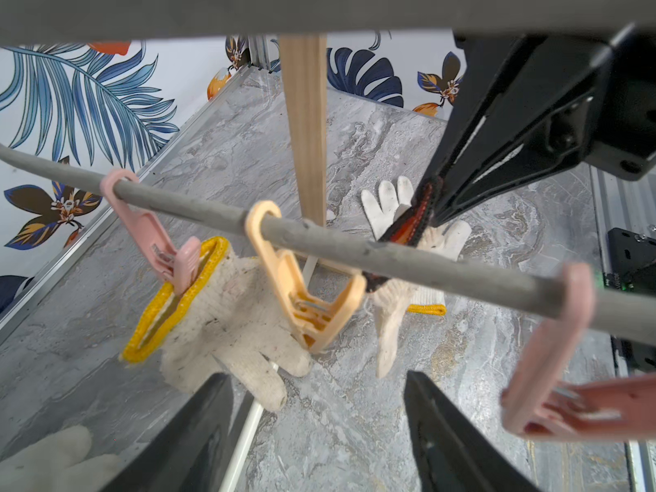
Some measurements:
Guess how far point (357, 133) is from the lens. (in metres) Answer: 0.532 m
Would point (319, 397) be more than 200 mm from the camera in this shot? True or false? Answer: true
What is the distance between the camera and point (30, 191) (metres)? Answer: 0.348 m
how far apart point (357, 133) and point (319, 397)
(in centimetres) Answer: 42.9 cm
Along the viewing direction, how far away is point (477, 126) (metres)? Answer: 0.137 m
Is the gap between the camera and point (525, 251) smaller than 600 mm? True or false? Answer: true
